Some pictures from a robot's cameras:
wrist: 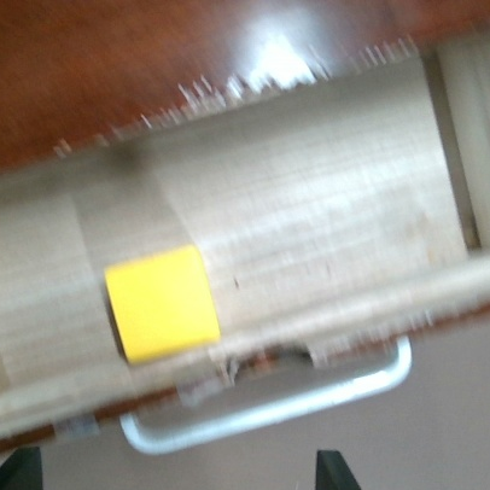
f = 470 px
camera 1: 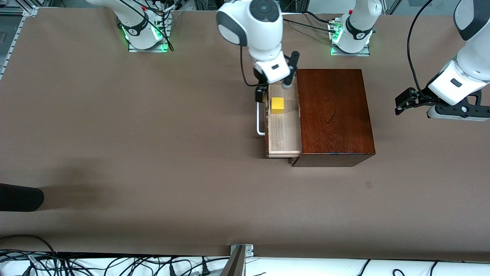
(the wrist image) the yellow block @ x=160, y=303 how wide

That'd be about 2.2 inches.

